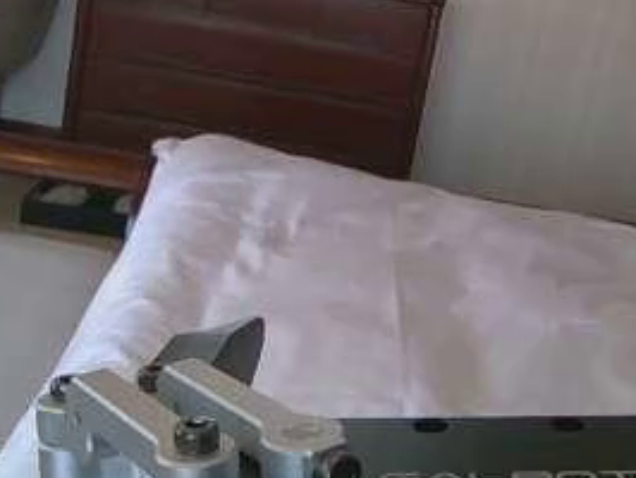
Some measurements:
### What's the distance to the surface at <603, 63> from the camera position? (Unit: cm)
352 centimeters

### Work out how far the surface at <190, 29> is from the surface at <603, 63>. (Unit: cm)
159 centimeters

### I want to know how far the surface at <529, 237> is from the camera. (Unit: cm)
144 centimeters

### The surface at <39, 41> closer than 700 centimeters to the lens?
Yes

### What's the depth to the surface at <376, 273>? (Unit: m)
1.18 meters

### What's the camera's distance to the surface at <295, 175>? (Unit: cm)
152 centimeters

